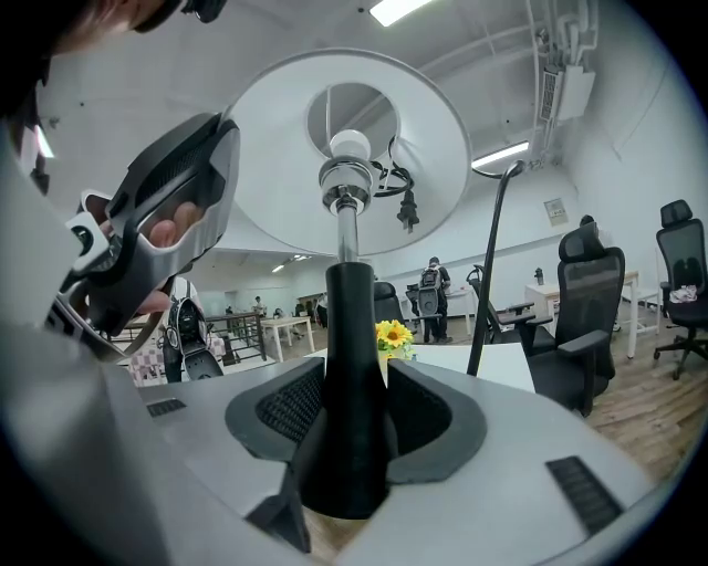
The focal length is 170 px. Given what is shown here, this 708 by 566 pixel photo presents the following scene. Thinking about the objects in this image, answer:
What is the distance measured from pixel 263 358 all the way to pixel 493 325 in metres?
3.37

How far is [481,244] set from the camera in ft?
10.88

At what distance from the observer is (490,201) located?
301.7 cm

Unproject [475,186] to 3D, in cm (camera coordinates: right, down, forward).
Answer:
(284.2, -219.5, 319.4)

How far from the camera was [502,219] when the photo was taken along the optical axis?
288.8cm

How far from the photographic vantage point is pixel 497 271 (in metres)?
3.13

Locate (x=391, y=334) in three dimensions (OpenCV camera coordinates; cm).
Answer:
(11.8, 18.6, 53.4)

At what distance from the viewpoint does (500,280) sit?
3.09m

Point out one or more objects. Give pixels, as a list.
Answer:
- black cord (488, 266)

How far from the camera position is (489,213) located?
10.111 ft

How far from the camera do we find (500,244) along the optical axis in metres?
3.01

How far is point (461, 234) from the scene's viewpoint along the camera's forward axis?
362.8 cm
